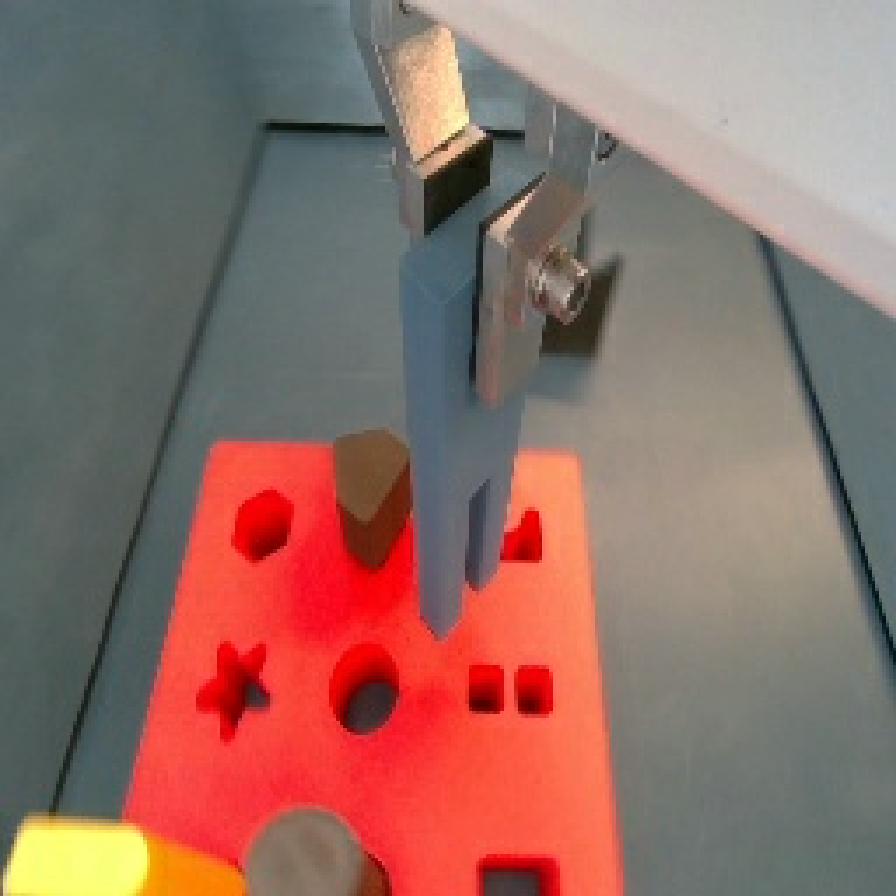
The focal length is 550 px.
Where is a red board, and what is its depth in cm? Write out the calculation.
Position in the image: (491, 750)
Endpoints: (161, 662), (599, 680)
Size in the image = √((599 - 161)² + (680 - 662)²) = 438 px
Actual size ≈ 22.9 cm
Distance = focal length × actual size / size in the image = 550 × 22.9 / 438 = 28.8 cm
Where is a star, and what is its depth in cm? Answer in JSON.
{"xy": [229, 694], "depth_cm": 29.3}
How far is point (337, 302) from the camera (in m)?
0.470
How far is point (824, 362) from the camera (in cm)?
42.8
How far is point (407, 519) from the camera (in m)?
0.322
